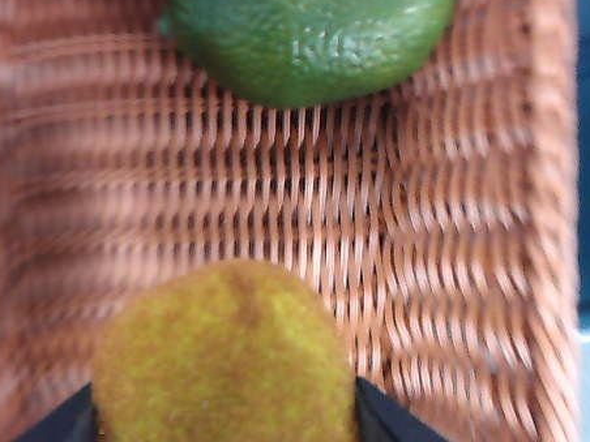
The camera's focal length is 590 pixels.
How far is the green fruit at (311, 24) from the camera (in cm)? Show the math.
Actual span ≈ 8.3 cm
Edges: (161, 24), (447, 24)
Apparent span = 447 − 161 = 286 px
Depth = focal length × actual span ÷ apparent span = 590 × 8.3 ÷ 286 = 17.1 cm
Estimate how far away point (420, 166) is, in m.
0.19
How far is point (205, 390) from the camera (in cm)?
11.2
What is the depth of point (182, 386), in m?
0.11
